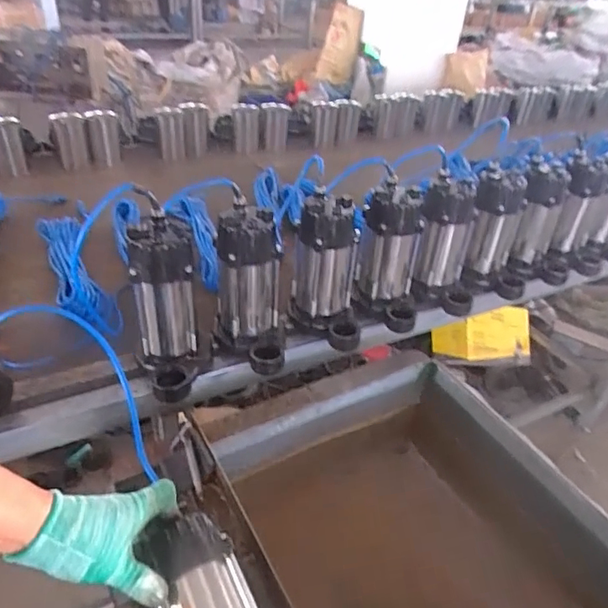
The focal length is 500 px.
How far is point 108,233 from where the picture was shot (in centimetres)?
109.6

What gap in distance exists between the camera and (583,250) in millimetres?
1123

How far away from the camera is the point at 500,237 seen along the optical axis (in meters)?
1.005

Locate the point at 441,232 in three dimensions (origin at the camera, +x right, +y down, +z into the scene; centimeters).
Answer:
(25.2, -13.2, 91.9)

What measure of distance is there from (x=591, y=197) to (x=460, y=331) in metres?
0.777

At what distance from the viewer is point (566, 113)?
2.120 metres

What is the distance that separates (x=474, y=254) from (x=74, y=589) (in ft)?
4.096

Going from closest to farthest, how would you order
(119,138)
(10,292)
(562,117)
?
(10,292), (119,138), (562,117)

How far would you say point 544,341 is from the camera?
6.529ft

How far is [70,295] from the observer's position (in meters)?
0.891

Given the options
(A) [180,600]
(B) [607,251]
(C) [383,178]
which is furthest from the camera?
(B) [607,251]

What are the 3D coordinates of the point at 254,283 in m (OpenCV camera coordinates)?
(-0.088, -0.037, 0.899)

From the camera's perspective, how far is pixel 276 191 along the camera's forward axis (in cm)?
133.7

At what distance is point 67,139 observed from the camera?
4.696 feet

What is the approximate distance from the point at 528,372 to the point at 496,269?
38.91 inches

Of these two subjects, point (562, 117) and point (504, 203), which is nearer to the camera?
point (504, 203)

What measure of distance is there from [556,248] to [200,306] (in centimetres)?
79.2

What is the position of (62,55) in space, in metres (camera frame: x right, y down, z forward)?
(-1.070, -1.100, 2.218)

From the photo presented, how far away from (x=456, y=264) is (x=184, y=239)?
55.0cm

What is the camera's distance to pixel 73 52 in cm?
218.7

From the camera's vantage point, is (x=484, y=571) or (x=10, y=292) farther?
(x=10, y=292)

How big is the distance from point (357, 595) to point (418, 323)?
49.5 cm

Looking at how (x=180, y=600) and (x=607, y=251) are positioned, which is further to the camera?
(x=607, y=251)
